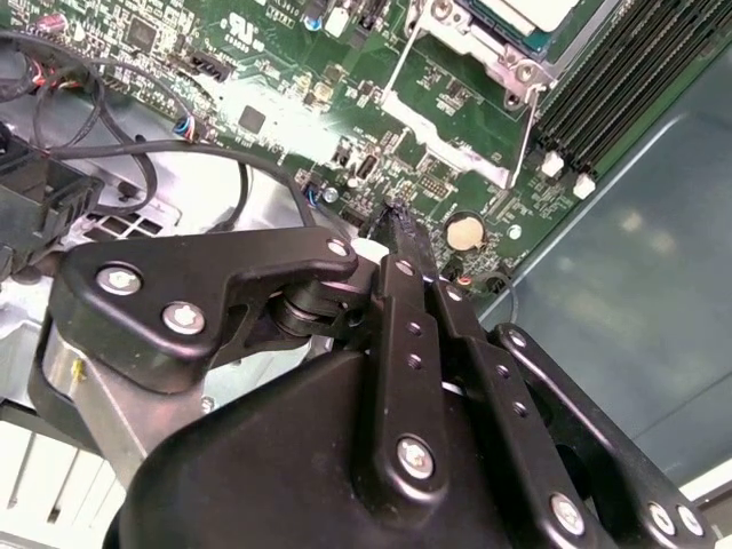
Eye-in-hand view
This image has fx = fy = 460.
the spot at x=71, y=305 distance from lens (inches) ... 2.7
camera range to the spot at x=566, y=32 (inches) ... 7.6
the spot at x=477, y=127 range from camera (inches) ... 8.6
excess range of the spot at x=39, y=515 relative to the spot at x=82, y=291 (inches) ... 16.2
